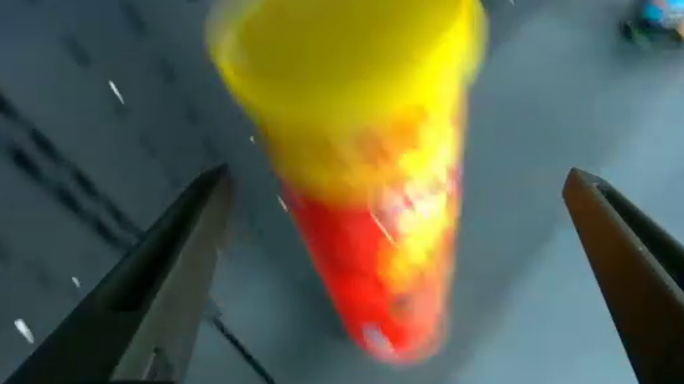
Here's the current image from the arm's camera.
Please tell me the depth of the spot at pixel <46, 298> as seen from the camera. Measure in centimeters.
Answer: 22 cm
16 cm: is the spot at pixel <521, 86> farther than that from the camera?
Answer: Yes
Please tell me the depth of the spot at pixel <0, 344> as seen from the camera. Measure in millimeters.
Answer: 215 mm
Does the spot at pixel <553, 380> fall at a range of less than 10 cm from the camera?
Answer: No
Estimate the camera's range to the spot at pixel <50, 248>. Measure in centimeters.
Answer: 21 cm
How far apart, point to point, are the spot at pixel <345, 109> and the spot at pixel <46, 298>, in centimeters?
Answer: 20 cm
